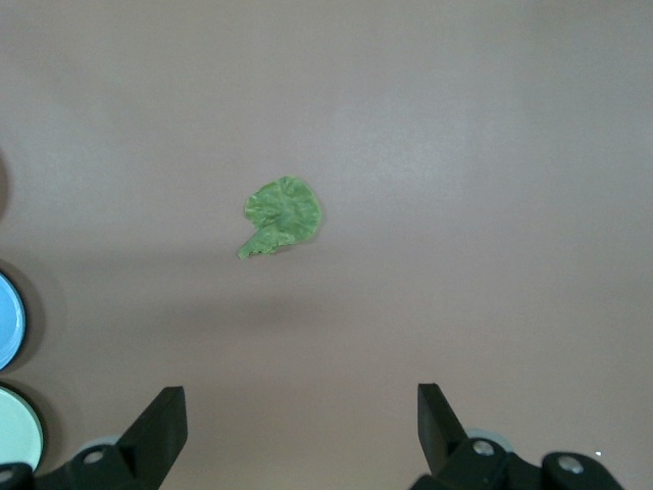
Need depth of pixel <397, 349> from the camera. I need it in centimetres.
~62.7 cm
I'm wondering how far pixel <539, 343> is from pixel <514, 86>. I need it in centimetres.
~39.8 cm
In this picture, how far from the camera is pixel <524, 302>, in centimetres?
~61.7 cm
Quick sanity check: pixel <539, 343> more than 32 cm out from the camera? (Y/N)
Y
Find the depth of pixel <440, 187>. I need it in centimetres.
~59.7 cm
i need the depth for pixel <60, 342>
I need it in centimetres.
~62.8 cm
Report the depth value at pixel <514, 86>. I need it in centimetres.
~57.8 cm
